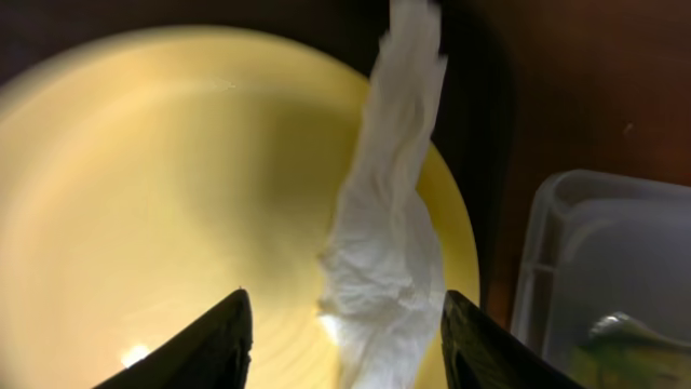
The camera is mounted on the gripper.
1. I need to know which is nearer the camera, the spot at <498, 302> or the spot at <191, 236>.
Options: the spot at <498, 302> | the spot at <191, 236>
the spot at <191, 236>
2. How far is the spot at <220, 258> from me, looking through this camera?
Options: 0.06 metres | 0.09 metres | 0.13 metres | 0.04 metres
0.13 metres
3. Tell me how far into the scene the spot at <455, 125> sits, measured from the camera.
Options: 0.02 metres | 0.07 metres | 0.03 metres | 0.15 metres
0.15 metres
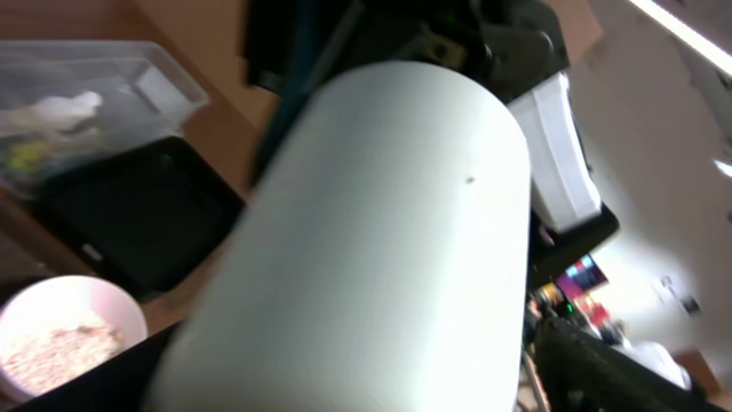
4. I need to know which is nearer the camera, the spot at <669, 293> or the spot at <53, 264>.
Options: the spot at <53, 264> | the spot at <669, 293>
the spot at <53, 264>
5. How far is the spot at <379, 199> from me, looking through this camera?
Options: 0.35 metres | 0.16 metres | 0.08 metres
0.08 metres
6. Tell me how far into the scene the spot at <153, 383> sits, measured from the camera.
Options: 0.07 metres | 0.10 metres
0.07 metres
